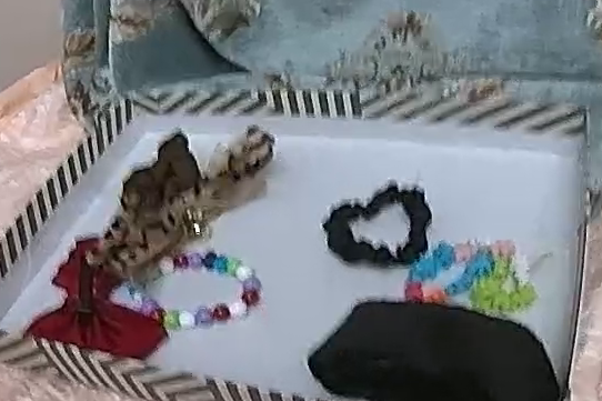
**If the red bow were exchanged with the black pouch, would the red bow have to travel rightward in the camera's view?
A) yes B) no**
A

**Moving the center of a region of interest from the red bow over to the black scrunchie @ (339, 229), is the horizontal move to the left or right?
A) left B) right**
B

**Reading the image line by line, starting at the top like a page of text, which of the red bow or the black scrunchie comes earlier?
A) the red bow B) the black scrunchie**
B

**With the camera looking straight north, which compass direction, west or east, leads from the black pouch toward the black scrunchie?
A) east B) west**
B

